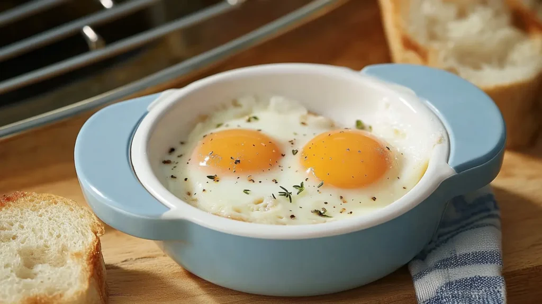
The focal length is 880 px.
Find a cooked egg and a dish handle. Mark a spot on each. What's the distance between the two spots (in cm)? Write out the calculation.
Cooked egg: at (291, 163), depth ~ 39.3 cm
Dish handle: at (118, 172), depth ~ 36.4 cm
Offset in the image plane ~ 7.2 cm
Depth offset = 39.3 - 36.4 = 2.9 cm
Straight-line distance = sqrt(offset in the image plane**2 + depth offset**2) = sqrt(7.2**2 + 2.9**2) = 7.8 cm
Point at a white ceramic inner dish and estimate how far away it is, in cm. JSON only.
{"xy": [317, 98], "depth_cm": 43.3}
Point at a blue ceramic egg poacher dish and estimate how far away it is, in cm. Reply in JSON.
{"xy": [289, 249], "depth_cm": 33.8}
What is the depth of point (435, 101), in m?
0.401
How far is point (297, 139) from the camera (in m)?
0.408
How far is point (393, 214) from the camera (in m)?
0.342
